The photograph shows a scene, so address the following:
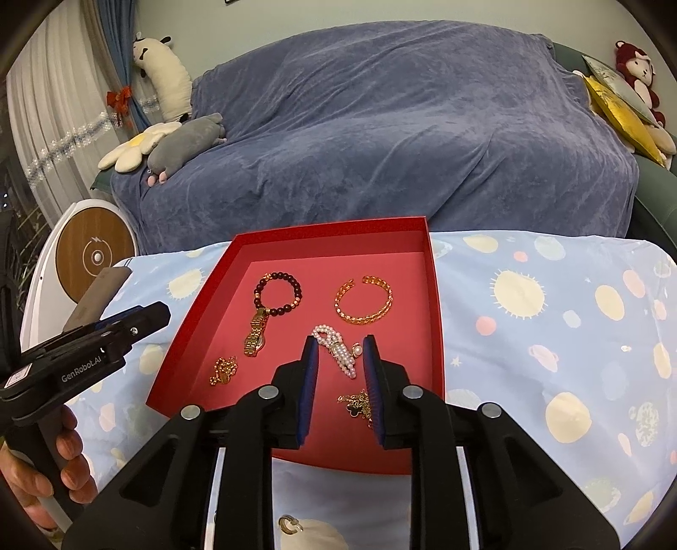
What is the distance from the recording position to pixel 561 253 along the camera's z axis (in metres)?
0.24

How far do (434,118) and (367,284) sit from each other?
729 mm

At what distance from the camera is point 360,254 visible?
31.2 centimetres

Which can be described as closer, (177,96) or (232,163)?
(232,163)

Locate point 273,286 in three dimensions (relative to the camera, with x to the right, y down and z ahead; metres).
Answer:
(-0.079, 0.014, 0.309)

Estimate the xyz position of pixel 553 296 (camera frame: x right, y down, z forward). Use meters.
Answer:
(0.232, 0.023, 0.211)

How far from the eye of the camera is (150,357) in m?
0.26

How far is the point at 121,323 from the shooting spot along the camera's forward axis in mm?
114

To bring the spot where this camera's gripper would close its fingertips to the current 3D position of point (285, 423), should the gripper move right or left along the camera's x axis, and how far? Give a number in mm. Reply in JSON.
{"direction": "left", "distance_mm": 17}

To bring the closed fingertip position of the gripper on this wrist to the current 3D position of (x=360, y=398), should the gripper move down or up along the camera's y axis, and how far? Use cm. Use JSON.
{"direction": "down", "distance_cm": 6.3}

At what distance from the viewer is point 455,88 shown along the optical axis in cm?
76.1

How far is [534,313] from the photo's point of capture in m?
0.20

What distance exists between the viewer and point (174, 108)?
1.19m

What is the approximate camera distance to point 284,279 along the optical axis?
12.28 inches

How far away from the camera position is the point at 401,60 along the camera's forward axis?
2.547 feet

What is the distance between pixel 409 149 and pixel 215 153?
79.0cm

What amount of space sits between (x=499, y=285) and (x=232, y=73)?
61.60 inches

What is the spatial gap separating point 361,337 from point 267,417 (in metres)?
0.17

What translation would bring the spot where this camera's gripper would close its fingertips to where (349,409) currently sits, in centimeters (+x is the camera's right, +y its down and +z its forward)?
(0.7, 7.0, 5.8)

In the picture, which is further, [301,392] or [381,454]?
[381,454]

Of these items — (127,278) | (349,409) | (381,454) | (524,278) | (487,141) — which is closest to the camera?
(381,454)

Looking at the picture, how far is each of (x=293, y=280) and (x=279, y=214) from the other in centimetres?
56.0

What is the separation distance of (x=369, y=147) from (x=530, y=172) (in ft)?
1.56

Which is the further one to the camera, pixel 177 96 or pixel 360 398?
pixel 177 96

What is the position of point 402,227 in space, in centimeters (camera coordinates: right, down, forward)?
(7.0, -5.2, 27.8)

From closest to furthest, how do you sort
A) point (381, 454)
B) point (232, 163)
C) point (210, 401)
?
1. point (381, 454)
2. point (210, 401)
3. point (232, 163)

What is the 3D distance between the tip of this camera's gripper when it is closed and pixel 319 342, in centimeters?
10.9
